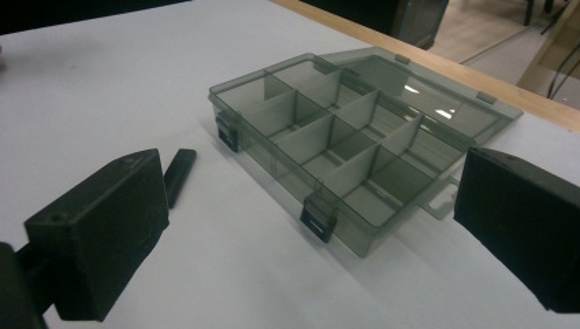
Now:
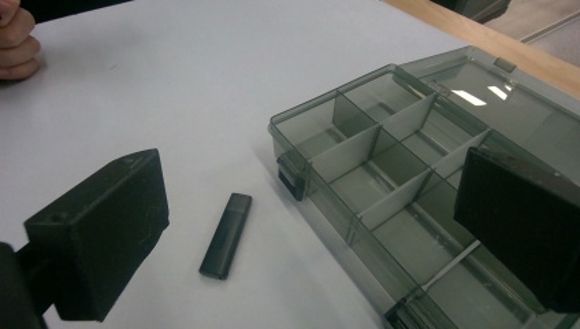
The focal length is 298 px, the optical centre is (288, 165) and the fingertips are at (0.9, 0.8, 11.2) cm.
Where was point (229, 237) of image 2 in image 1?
[175, 178]
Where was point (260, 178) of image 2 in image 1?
[204, 141]
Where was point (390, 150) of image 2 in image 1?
[312, 116]
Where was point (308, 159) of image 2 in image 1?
[238, 111]
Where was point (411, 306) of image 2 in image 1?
[312, 197]
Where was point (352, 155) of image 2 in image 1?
[277, 115]
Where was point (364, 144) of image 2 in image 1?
[286, 107]
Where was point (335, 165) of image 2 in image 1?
[264, 122]
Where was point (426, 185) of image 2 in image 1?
[333, 131]
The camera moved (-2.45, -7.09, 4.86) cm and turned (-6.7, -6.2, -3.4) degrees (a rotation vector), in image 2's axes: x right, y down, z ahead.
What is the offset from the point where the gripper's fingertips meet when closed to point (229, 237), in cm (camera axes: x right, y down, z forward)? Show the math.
Same point in image 1: (175, 178)
Lens distortion: small
Corrected for the turn = (175, 178) rotated by (6.7, 6.2, 3.4) degrees = (211, 138)
Disparity in y = 138 - 237 = -99 px
Pixels from centre = 138 - 165 = -27 px
Depth = (focal length × move down - pixels from centre × move ahead) / disparity = (298 × (-7.09) - (-27) × 4.86) / (-99) = (-2112.82 - (-131.22)) / (-99) = -1981.6 / (-99) = 20.0 cm
Right of the camera = (x - centre x) × depth / focal length = (229 - 288) × 20.0 / 298 = -4.0 cm
Down from the camera = (y - centre y) × depth / focal length = (237 - 165) × 20.0 / 298 = 4.8 cm
Offset = (right, down, depth) - fingertips = (-4.0, 4.8, 20.0) - (0.9, 0.8, 11.2) = (-4.9, 4.0, 8.8) cm
Would the fingertips close on that exact spot? no
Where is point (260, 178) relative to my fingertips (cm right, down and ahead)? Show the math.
Same point in image 1: (204, 141)
Lens distortion: small
Corrected for the turn = (204, 141) rotated by (6.7, 6.2, 3.4) degrees = (239, 102)
Disparity in y = 102 - 178 = -76 px
Pixels from centre = 102 - 165 = -63 px
Depth = (focal length × move down - pixels from centre × move ahead) / disparity = (298 × (-7.09) - (-63) × 4.86) / (-76) = (-2112.82 - (-306.18)) / (-76) = -1806.64 / (-76) = 23.8 cm
Right of the camera = (x - centre x) × depth / focal length = (260 - 288) × 23.8 / 298 = -2.2 cm
Down from the camera = (y - centre y) × depth / focal length = (178 - 165) × 23.8 / 298 = 1.0 cm
Offset = (right, down, depth) - fingertips = (-2.2, 1.0, 23.8) - (0.9, 0.8, 11.2) = (-3.1, 0.2, 12.6) cm
Would the fingertips close on that exact spot? no
